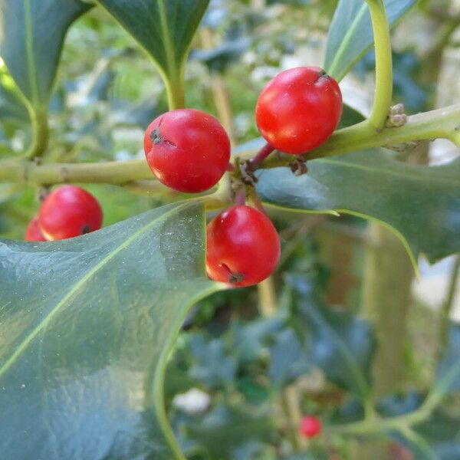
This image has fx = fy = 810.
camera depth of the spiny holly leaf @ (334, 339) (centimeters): 18.9
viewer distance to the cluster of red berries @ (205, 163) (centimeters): 9.5
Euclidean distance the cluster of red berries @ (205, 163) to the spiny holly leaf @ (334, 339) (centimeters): 10.4
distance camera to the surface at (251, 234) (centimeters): 9.4
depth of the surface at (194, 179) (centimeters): 9.5
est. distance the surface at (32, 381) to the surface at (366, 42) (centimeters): 6.3
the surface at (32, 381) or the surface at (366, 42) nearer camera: surface at (32, 381)
